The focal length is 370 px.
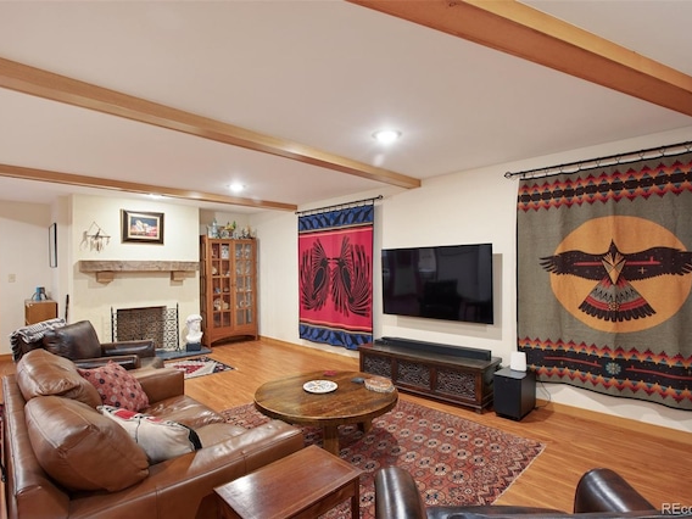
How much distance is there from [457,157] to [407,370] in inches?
87.5

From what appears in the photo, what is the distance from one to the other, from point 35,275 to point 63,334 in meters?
3.76

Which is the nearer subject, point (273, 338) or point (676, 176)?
point (676, 176)

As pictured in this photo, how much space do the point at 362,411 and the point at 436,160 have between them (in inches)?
95.6

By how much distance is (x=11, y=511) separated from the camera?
129 cm

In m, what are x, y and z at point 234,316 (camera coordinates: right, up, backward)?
(-2.01, -1.02, -6.73)

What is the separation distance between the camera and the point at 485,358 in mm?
3622

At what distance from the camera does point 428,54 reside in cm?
184

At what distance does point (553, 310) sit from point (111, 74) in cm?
370

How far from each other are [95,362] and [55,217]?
364cm

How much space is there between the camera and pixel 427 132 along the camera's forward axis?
287 cm

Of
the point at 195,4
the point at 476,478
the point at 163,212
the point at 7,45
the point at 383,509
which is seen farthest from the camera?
the point at 163,212

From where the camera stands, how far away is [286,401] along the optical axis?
2.60m

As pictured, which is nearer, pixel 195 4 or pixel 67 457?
pixel 67 457

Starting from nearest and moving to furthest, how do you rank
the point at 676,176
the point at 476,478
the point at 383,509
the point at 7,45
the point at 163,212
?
the point at 383,509 → the point at 7,45 → the point at 476,478 → the point at 676,176 → the point at 163,212

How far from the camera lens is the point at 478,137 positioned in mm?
2972

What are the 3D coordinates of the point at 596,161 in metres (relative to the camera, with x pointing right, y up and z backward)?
(2.13, 0.84, -3.13)

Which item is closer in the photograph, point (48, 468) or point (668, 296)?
point (48, 468)

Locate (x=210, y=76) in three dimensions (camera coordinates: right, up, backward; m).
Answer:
(-0.75, 1.01, -2.05)

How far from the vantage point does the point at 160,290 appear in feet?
19.7

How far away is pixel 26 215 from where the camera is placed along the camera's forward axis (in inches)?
231

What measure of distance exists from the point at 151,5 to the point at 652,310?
369 cm

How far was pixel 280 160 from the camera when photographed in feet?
12.0
